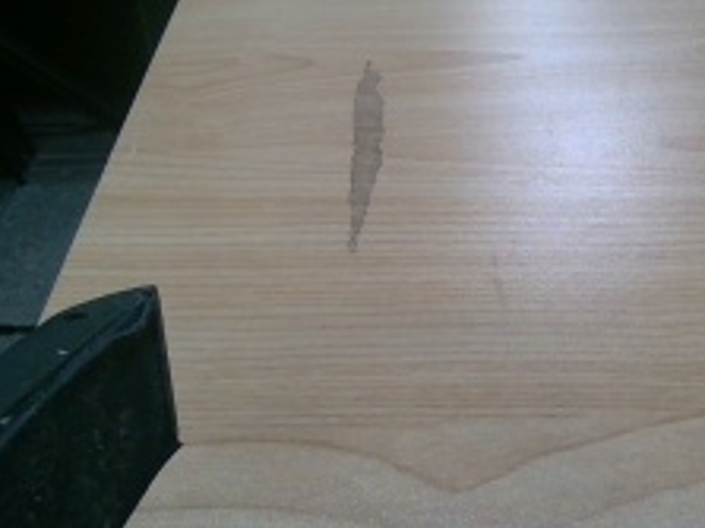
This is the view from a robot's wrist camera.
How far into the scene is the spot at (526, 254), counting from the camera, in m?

around 0.170 m

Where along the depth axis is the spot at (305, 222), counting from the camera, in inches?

around 7.4 in

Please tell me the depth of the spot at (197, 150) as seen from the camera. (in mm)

around 215 mm

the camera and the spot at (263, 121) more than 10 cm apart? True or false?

true

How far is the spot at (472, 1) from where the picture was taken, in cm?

around 27.1 cm

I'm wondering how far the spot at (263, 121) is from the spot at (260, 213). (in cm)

around 4.4 cm

